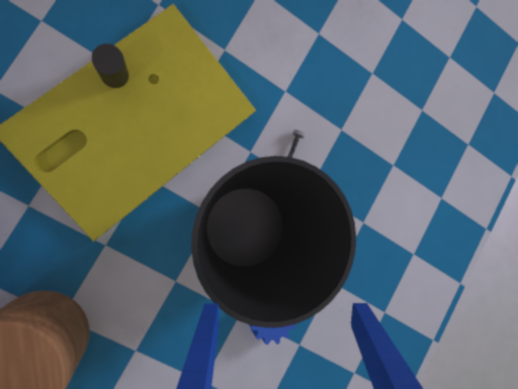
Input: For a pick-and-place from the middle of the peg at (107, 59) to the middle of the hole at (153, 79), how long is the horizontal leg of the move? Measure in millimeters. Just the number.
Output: 25
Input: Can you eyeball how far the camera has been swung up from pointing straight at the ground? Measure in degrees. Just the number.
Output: 14
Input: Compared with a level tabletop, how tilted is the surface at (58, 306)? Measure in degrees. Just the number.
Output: 90
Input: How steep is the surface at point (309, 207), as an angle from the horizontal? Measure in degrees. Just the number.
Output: 81
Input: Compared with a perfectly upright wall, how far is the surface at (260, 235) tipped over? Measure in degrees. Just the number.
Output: 90
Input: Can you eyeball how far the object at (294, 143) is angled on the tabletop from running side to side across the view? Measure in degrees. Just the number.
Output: 68
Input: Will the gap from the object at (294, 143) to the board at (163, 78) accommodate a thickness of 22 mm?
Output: yes
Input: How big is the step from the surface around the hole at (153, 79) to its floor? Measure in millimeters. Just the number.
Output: 3
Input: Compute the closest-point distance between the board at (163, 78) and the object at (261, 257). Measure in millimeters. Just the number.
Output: 28
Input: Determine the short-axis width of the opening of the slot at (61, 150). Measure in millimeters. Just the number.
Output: 14
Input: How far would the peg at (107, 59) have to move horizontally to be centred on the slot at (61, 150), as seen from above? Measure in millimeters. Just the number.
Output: 61
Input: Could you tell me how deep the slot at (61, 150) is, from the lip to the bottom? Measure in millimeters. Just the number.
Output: 7
